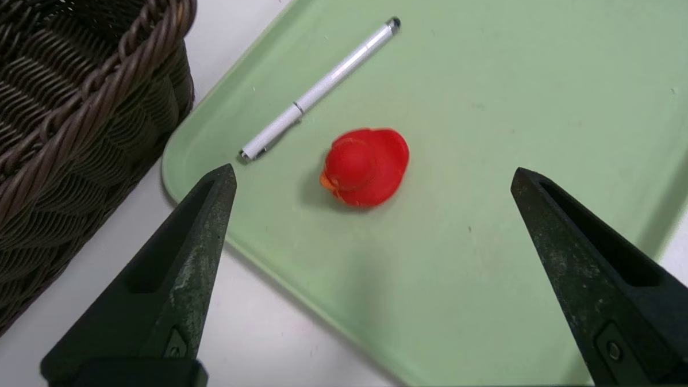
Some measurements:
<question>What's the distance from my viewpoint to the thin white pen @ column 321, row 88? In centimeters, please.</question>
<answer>24.0</answer>
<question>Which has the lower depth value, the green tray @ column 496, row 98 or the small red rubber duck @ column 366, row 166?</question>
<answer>small red rubber duck</answer>
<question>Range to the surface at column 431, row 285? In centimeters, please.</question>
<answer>20.5</answer>
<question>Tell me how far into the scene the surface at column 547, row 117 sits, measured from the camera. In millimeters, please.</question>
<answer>226</answer>
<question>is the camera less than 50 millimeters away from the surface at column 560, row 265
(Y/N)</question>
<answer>N</answer>
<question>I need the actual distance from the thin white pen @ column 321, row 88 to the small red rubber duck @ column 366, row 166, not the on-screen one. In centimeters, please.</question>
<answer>7.8</answer>
